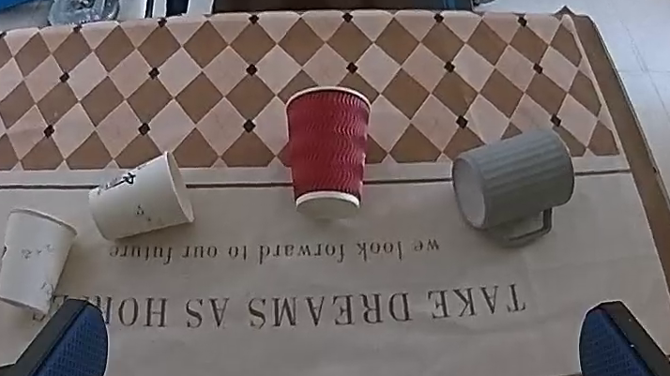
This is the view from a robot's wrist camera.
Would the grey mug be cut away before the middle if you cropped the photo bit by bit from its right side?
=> yes
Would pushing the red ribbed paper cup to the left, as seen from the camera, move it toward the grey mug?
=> no
